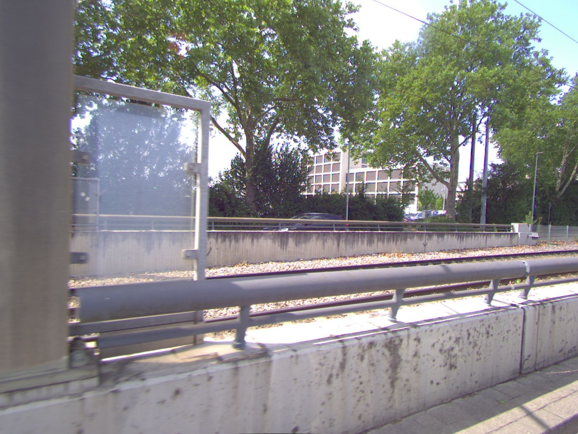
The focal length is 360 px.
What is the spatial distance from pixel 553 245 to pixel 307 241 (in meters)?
16.1

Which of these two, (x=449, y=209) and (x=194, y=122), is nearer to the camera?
(x=194, y=122)

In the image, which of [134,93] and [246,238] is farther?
[246,238]

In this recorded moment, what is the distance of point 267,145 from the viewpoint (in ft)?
77.8

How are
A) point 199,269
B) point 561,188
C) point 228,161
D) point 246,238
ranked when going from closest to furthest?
point 199,269, point 246,238, point 228,161, point 561,188

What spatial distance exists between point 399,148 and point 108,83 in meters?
30.2

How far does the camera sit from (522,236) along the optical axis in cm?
2092

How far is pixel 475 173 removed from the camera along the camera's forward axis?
4144cm

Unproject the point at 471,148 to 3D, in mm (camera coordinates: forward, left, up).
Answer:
(36535, -18430, 6606)

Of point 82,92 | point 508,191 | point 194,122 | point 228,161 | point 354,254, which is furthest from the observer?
point 508,191

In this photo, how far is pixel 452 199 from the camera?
36.7m

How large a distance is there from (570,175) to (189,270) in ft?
209

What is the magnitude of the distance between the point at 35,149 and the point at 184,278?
7368 mm

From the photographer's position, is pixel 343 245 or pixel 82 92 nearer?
pixel 82 92

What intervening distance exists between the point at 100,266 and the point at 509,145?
1870 inches

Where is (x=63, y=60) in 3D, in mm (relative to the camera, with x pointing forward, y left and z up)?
(1432, 918, 609)

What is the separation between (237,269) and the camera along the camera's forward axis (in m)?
9.87

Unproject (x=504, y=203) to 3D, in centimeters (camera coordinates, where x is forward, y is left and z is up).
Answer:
(3839, -2291, 135)

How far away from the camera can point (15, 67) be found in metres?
1.23

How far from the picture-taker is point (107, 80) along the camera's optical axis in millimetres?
1687

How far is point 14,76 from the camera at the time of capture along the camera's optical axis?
123 cm

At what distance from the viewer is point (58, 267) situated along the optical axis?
8.49 meters

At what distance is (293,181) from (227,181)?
4364mm
